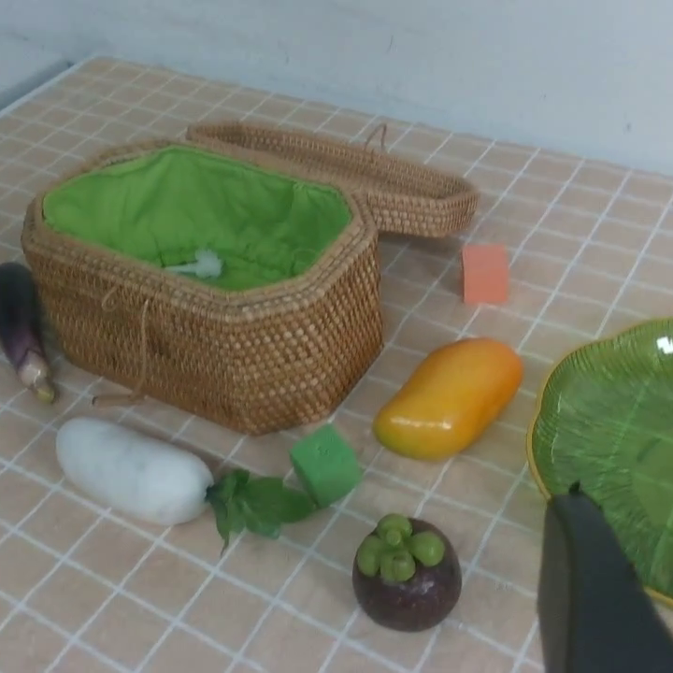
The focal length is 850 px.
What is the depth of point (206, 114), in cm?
103.1
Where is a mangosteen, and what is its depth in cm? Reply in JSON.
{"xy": [405, 562], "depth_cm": 47.6}
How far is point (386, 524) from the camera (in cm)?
49.2
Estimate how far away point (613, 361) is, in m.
0.614
